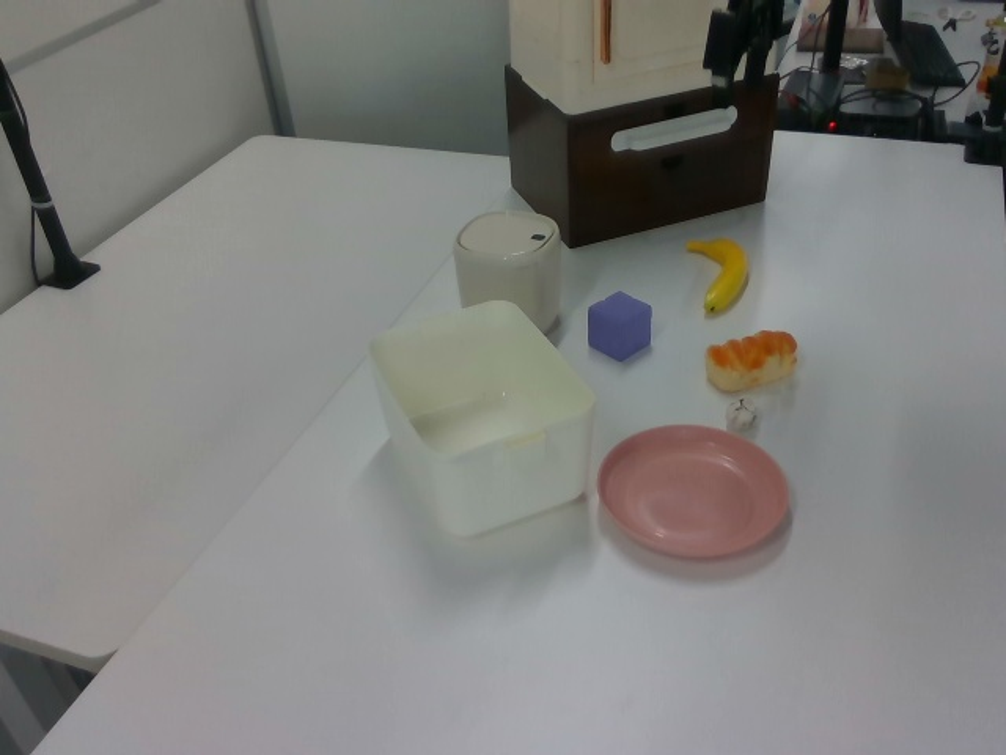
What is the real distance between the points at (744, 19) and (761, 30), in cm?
6.0
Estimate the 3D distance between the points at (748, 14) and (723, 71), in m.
0.07
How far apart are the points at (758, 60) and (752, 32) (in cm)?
8.5
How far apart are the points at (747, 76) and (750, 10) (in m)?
0.11
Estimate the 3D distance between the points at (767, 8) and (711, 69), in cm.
9.9
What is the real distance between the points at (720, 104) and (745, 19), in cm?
8.8
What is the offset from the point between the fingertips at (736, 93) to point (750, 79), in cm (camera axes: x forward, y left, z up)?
2.8, -2.3, 2.4
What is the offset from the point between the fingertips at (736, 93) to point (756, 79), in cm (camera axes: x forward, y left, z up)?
2.3, -2.9, 2.3
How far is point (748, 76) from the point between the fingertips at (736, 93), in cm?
4.4
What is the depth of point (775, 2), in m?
1.06
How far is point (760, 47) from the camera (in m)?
1.08
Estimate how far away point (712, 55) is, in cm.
100.9
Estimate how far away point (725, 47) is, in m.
0.99
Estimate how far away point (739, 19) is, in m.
0.99
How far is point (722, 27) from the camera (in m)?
0.98
